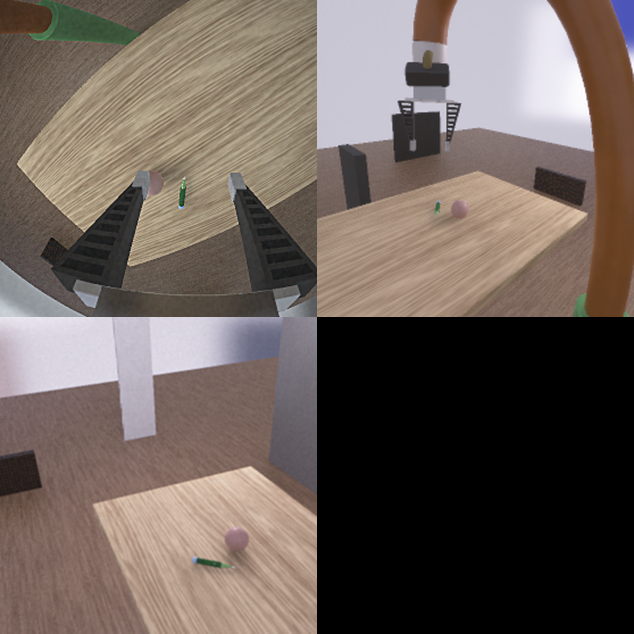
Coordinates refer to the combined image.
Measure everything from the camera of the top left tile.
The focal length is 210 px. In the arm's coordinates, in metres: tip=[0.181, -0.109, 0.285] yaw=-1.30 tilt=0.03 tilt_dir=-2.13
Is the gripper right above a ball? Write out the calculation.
Ball: pixel (155, 183)
Spot straight below the gripper: (187, 101)
Gap right in the picture ≈ -0.065 m
Gap up in the picture ≈ -0.162 m
Picture right, in the arm's axes = (cos(yaw), sin(yaw)) = (cos(-1.30), sin(-1.30)) = (0.267, -0.964)
Picture up, in the arm's axes = (-sin(yaw), cos(yaw)) = (0.964, 0.267)
Move = gap right · picture right + gap up · picture up = -0.065 · (0.267, -0.964) + (-0.162) · (0.964, 0.267) = (-0.174, 0.019) m
New position = tip + move = (0.181, -0.109) + (-0.174, 0.019) = (0.007, -0.090) m
Distance to move = √((-0.174)² + 0.019²) = 0.175 m
Lined up (within 0.02 m)? 0.175 ≥ 0.02, so no
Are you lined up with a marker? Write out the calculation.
Marker: pixel (182, 194)
Spot straight below the gripper: (187, 101)
Gap right in the picture ≈ -0.008 m
Gap up in the picture ≈ -0.219 m
Picture right, in the arm's axes = (cos(yaw), sin(yaw)) = (cos(-1.30), sin(-1.30)) = (0.267, -0.964)
Picture up, in the arm's axes = (-sin(yaw), cos(yaw)) = (0.964, 0.267)
Move = gap right · picture right + gap up · picture up = -0.008 · (0.267, -0.964) + (-0.219) · (0.964, 0.267) = (-0.213, -0.051) m
New position = tip + move = (0.181, -0.109) + (-0.213, -0.051) = (-0.032, -0.160) m
Distance to move = √((-0.213)² + (-0.051)²) = 0.219 m
Lined up (within 0.02 m)? 0.219 ≥ 0.02, so no
